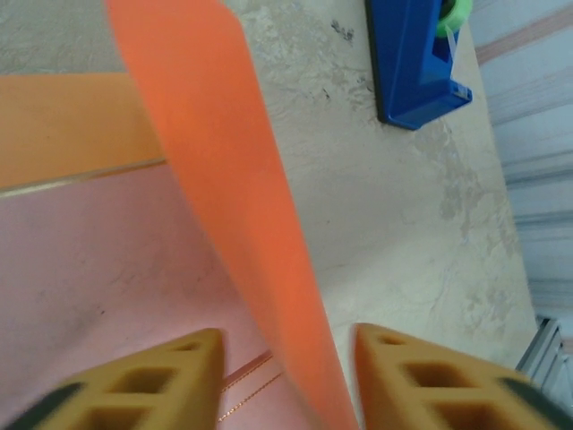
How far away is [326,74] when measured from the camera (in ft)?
0.96

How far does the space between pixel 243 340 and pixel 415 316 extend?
248 millimetres

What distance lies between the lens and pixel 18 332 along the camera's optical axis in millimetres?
92

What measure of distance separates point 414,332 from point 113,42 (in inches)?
12.94

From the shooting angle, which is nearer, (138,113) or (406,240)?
(138,113)

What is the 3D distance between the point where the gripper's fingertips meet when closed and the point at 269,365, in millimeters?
54

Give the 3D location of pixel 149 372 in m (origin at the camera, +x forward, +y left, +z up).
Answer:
(0.072, 0.028, -0.033)

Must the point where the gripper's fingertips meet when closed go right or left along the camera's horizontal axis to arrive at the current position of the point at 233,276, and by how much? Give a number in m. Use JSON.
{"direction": "left", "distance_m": 0.020}

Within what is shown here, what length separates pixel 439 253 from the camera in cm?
37.4

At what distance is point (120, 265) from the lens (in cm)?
11.0

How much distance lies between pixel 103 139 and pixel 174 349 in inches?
5.18

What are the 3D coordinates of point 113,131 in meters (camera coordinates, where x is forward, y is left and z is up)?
(0.175, 0.086, 0.041)

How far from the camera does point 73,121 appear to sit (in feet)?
0.54

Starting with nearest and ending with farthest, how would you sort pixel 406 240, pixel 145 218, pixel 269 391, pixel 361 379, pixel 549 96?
pixel 361 379 → pixel 145 218 → pixel 269 391 → pixel 406 240 → pixel 549 96

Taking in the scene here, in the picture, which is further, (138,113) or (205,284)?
(138,113)

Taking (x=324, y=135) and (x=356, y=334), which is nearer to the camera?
(x=356, y=334)

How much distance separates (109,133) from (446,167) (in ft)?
1.20

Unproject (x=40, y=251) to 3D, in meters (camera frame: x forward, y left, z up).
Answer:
(0.097, 0.068, -0.011)

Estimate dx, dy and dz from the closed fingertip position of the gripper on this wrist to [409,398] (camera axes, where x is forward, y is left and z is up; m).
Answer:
(-0.036, -0.021, 0.003)

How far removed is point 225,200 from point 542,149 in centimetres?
61.1

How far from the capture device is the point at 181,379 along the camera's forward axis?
2.58 inches

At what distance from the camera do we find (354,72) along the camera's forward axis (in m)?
0.32

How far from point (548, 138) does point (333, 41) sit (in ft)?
1.46

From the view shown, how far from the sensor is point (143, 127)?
187 millimetres

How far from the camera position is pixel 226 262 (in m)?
0.13

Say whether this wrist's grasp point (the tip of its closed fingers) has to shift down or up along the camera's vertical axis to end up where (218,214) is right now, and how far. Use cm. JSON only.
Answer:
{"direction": "up", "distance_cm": 3.4}

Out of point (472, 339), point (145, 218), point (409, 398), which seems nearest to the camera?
point (409, 398)
